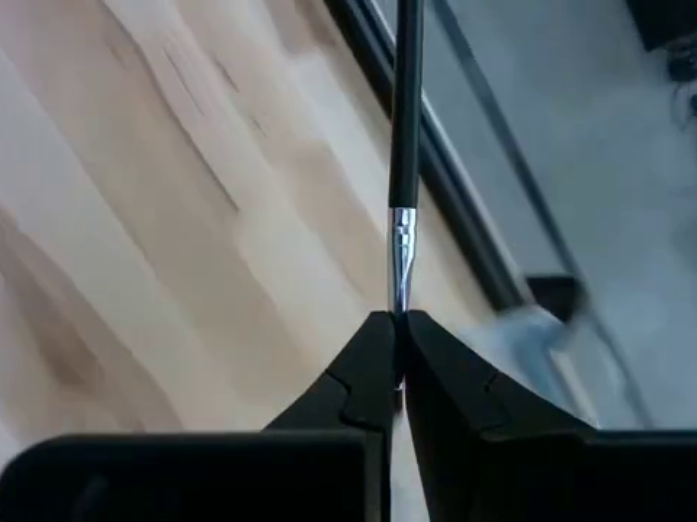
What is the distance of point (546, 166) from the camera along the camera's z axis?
5.785ft

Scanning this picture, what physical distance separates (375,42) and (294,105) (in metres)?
0.073

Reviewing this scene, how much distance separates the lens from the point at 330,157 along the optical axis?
305mm

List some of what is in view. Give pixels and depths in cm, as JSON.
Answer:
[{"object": "paintbrush", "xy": [404, 145], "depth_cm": 10.5}]

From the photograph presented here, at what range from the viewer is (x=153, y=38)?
0.260 metres

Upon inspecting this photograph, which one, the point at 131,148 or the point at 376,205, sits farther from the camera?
the point at 376,205

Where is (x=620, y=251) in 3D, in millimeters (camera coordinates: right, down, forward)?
(1141, -39, 1928)

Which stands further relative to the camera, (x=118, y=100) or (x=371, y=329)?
(x=118, y=100)

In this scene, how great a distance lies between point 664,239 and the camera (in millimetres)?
2094

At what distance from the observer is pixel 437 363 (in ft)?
0.255

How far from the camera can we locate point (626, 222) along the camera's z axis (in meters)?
1.969

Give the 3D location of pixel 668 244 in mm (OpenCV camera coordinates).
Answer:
(1477, -77, 2111)

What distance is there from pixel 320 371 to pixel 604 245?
1918 millimetres

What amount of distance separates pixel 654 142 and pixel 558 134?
2.262 feet

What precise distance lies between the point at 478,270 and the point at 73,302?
26.0cm

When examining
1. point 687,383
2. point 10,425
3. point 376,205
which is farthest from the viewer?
point 687,383

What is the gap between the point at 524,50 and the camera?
178.0 cm

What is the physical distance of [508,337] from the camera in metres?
0.292
